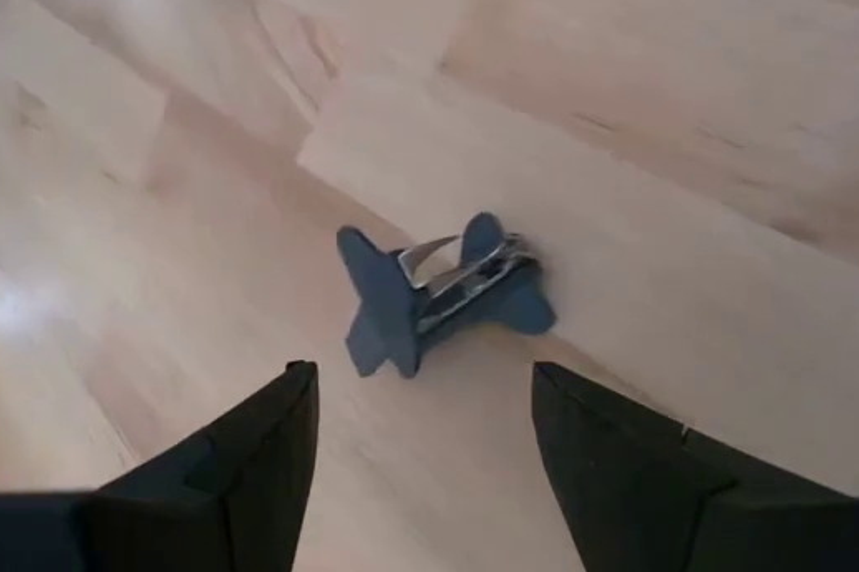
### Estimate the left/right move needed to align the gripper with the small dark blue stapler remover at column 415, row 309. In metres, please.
0.003 left

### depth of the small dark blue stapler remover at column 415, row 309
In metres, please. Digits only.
0.116

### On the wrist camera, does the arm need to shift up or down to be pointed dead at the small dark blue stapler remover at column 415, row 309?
up

